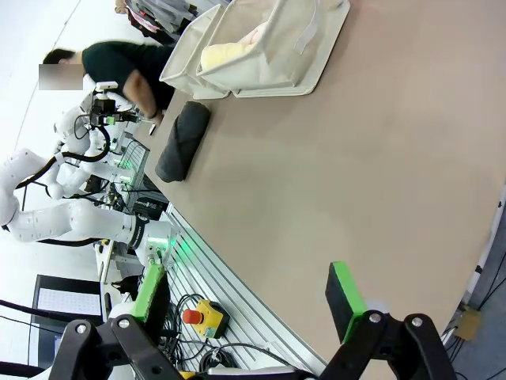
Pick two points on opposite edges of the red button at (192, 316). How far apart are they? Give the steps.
True size ≈ 5.1 cm
Edge pixels: (182, 315), (203, 318)
Apparent size = √((203 − 182)² + (318 − 315)²) = 21 px
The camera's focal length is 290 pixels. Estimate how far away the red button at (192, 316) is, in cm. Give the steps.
Distance from the camera = focal length × true size ÷ apparent size = 290 × 5.1 ÷ 21 = 70.4 cm
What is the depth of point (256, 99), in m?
0.577
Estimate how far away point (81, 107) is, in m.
0.810
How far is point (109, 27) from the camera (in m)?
3.933
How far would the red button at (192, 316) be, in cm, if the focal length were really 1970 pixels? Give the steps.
Distance from the camera = focal length × true size ÷ apparent size = 1970 × 5.1 ÷ 21 = 478.4 cm
